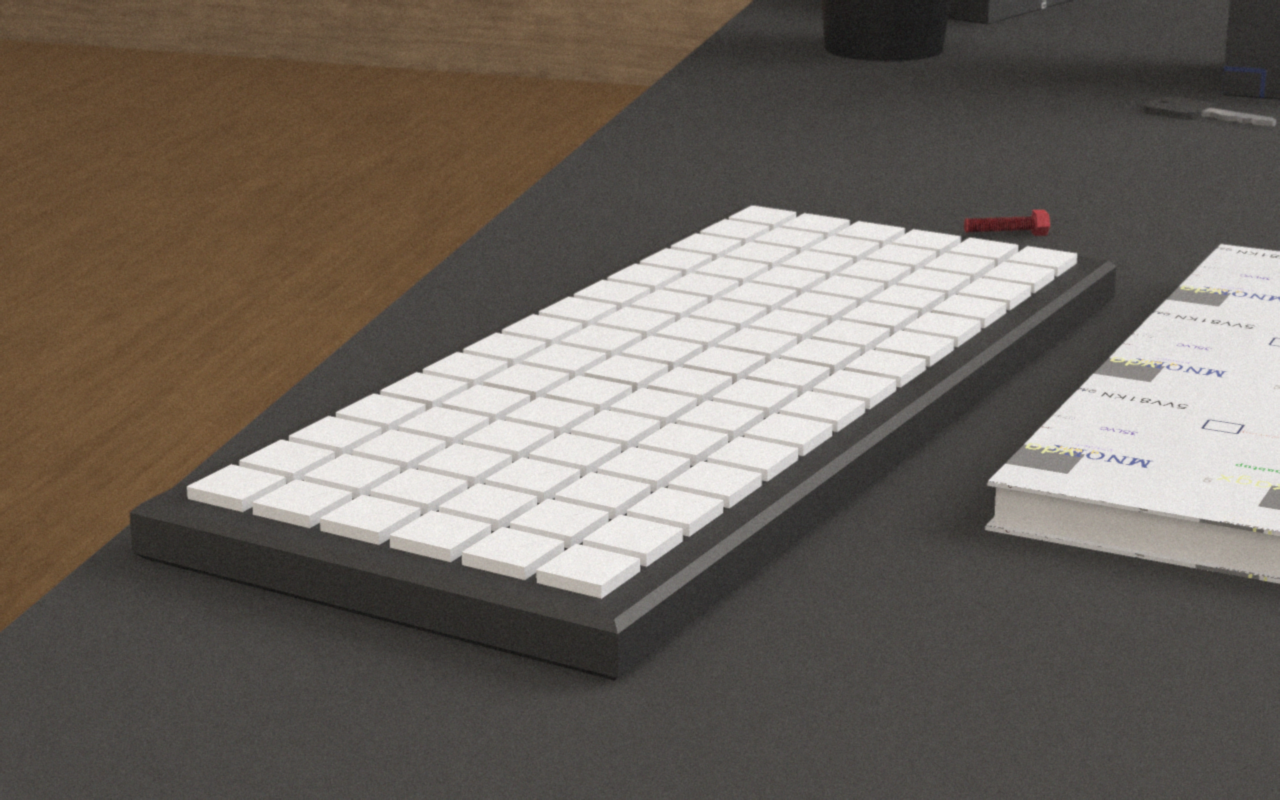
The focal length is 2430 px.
What depth does the camera see the bolt at 1011,223 at, in cm?
81 cm
What depth does the camera see the key at 1199,111 at, in cm?
98 cm
What depth does the camera see the spot at pixel 779,308 at, in cm?
69 cm
What depth does the camera see the spot at pixel 1163,452 at, in cm?
59 cm
What depth does the camera see the spot at pixel 407,565 at, in cm?
52 cm
What depth does the camera see the spot at pixel 697,324 at, in cm?
67 cm
What's the z-distance of the spot at pixel 1102,387 from the camera, in cm?
64 cm
How much is the distance from the bolt at 1011,223 to the key at 1199,111, in cm?
20 cm
